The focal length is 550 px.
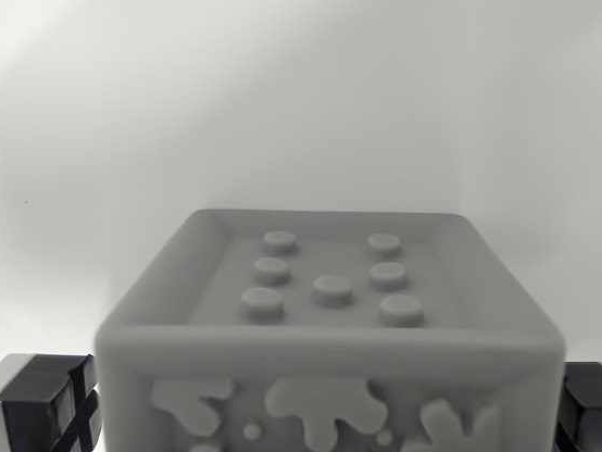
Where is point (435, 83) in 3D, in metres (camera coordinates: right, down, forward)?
(0.025, -0.027, 0.103)

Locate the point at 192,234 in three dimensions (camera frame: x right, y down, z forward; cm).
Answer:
(-1.8, 0.1, 9.5)

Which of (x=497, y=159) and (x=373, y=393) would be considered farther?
(x=497, y=159)

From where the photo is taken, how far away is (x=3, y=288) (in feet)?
0.40

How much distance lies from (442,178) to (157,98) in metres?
0.06

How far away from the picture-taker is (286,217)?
0.11 meters

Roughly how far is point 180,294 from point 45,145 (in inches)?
2.14

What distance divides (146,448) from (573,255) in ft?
0.29

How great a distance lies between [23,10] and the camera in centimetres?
10.4

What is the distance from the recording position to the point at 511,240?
11.2 cm

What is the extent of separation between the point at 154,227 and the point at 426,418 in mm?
70

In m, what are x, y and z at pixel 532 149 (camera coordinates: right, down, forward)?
(0.045, -0.015, 0.106)

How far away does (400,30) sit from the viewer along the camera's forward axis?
0.332 ft

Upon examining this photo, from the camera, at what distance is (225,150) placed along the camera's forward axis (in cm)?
11.0

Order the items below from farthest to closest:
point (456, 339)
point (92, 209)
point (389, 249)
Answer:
1. point (92, 209)
2. point (389, 249)
3. point (456, 339)

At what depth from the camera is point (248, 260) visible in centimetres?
9.1

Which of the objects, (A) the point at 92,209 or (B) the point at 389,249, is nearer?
(B) the point at 389,249

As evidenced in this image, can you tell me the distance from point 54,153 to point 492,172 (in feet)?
0.28

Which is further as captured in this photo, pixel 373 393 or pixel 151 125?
pixel 151 125

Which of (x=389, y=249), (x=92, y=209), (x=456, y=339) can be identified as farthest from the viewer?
(x=92, y=209)

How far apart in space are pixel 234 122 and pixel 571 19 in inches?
2.56

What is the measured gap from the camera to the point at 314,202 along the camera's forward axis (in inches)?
4.39

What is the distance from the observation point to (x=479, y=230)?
112 millimetres
